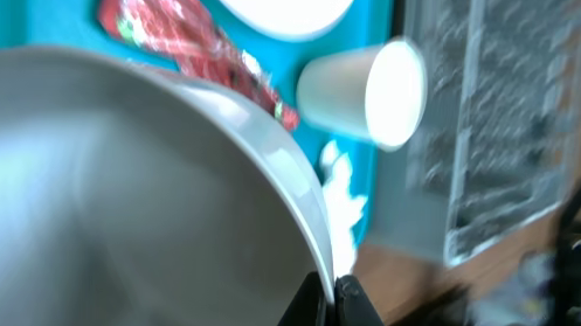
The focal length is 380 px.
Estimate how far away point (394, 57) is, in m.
0.272
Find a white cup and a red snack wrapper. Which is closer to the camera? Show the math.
White cup: at (360, 85), depth ≈ 26.1 cm
Red snack wrapper: at (156, 16), depth ≈ 21.6 cm
Depths: 21.6 < 26.1
Closer to the camera: red snack wrapper
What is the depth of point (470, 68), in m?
0.337
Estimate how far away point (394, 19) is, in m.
0.380
